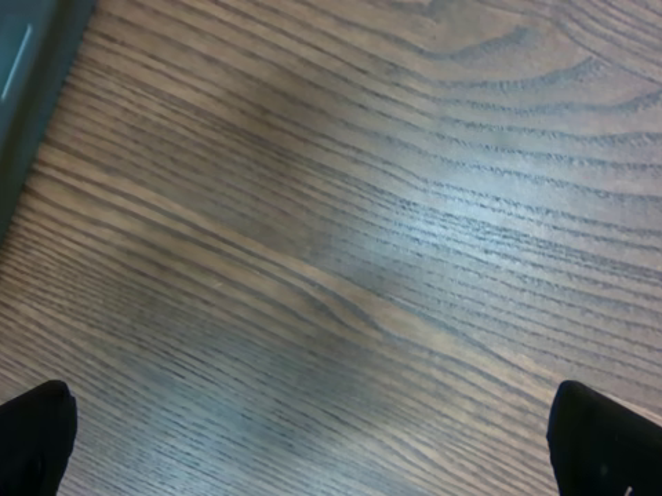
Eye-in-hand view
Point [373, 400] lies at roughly 7.6 in from the camera.
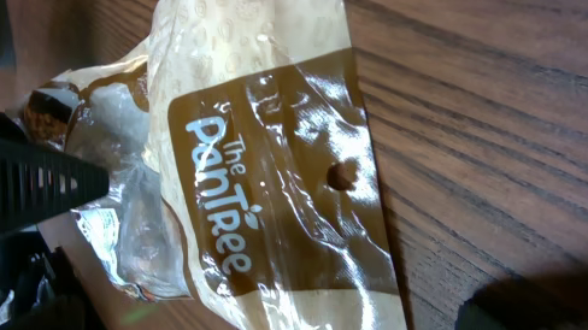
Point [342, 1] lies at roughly 4.1 in from the camera.
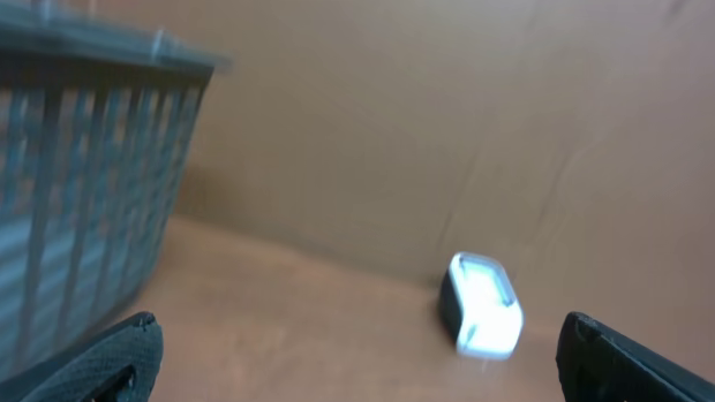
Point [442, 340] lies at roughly 20.3 in from the camera.
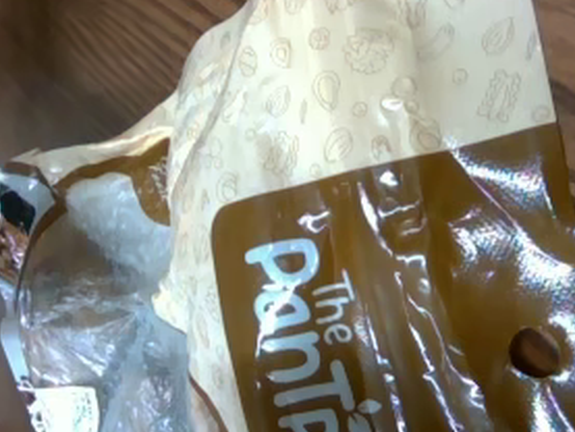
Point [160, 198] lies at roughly 6.3 in from the camera.
